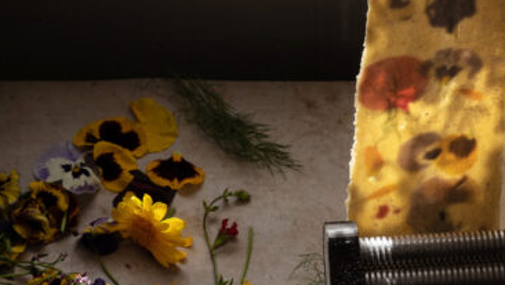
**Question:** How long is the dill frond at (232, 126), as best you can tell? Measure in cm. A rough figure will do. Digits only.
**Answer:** 10

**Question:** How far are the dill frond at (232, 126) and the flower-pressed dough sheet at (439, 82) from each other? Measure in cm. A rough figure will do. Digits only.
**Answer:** 22

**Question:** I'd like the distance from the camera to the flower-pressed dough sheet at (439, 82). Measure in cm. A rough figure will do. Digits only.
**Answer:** 109

